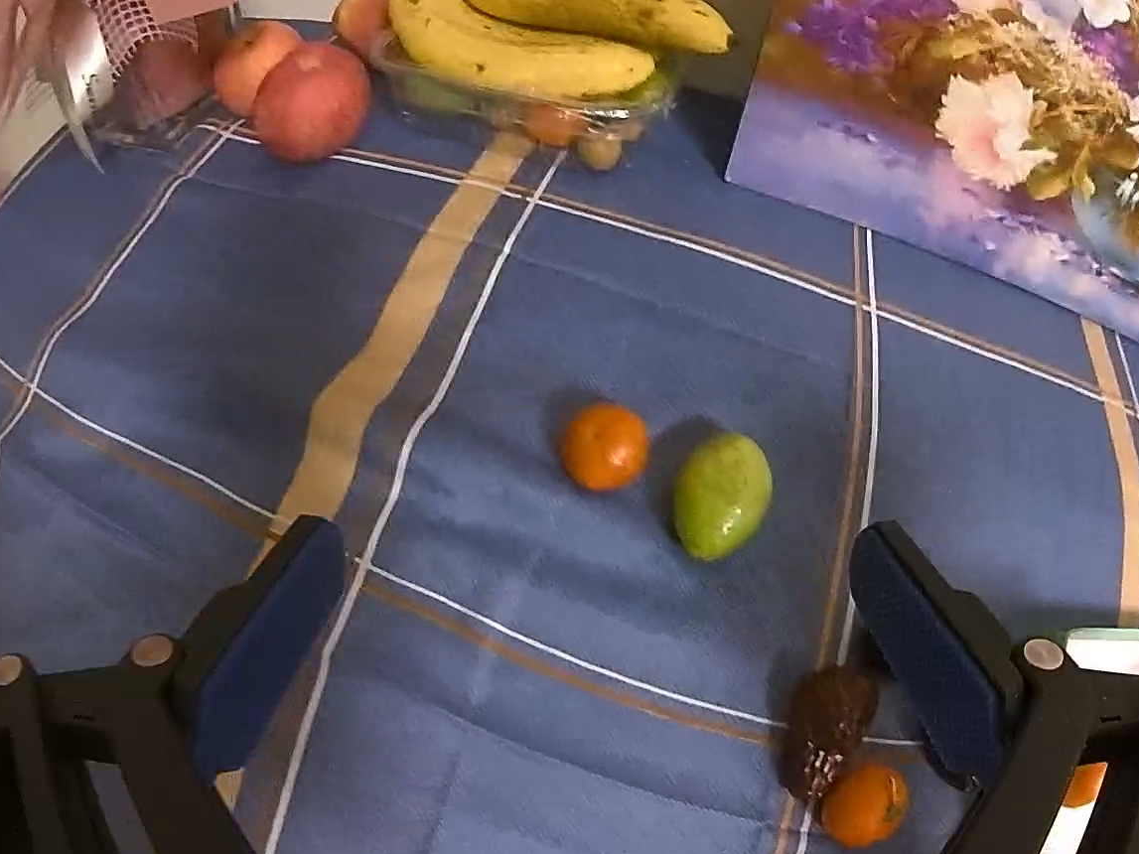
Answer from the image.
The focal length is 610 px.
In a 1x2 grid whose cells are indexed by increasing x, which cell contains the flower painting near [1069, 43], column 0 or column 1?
column 1

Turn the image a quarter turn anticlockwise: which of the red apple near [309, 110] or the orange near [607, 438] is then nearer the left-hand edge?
the red apple

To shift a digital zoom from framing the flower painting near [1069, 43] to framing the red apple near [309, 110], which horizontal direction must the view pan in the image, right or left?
left

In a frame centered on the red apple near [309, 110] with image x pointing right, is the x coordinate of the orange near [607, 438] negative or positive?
positive

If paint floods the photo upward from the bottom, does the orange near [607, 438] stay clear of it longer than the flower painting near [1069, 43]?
no

